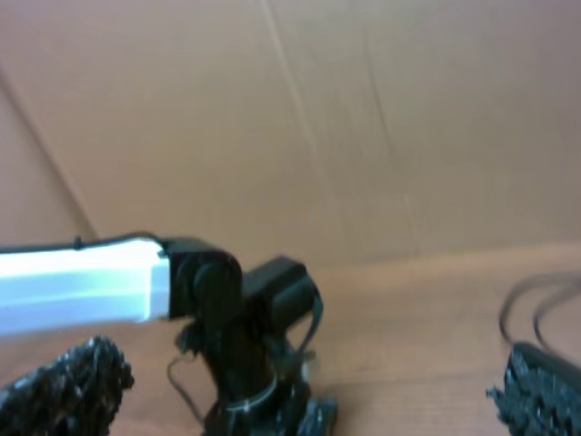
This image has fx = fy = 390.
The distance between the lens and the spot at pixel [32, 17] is 0.83 m.
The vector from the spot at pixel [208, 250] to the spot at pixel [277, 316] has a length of 0.10 m.
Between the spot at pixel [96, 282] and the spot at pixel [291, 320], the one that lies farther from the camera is the spot at pixel [291, 320].
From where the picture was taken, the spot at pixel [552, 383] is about 0.07 m away.
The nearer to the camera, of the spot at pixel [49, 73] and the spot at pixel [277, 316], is the spot at pixel [277, 316].
